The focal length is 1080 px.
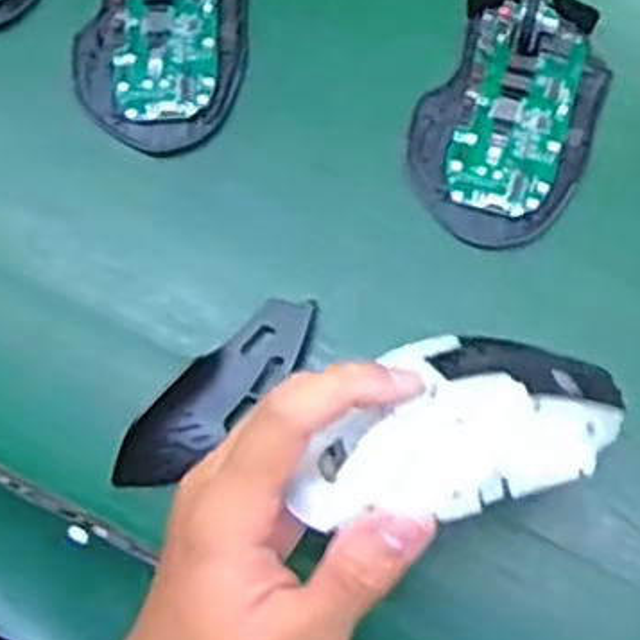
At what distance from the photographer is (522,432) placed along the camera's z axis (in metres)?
0.339

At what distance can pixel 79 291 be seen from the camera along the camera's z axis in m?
0.454

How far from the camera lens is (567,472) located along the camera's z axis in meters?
0.340

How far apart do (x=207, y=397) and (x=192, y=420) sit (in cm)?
1.0

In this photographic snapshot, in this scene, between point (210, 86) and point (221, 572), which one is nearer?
point (221, 572)

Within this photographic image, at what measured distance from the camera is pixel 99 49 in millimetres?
477

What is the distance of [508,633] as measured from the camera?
17.81 inches

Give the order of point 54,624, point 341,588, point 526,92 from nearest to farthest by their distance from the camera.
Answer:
1. point 341,588
2. point 54,624
3. point 526,92

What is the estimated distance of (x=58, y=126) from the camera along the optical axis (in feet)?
1.549

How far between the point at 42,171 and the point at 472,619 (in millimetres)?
261

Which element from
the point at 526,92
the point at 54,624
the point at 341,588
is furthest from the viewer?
the point at 526,92

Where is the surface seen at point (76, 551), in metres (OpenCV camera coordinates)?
(-0.092, 0.088, 0.423)

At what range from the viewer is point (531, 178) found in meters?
0.443

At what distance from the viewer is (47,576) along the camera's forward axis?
1.377 feet

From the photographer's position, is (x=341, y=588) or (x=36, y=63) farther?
(x=36, y=63)

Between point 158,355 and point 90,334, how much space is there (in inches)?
1.26

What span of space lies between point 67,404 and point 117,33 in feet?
0.535

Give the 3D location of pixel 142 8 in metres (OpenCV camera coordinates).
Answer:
(-0.078, -0.137, 0.478)

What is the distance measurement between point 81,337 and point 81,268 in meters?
0.030

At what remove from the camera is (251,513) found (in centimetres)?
34.3

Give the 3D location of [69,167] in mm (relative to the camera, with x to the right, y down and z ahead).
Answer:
(-106, -65, 467)

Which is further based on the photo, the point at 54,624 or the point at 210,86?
the point at 210,86

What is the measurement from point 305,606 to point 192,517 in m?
0.046
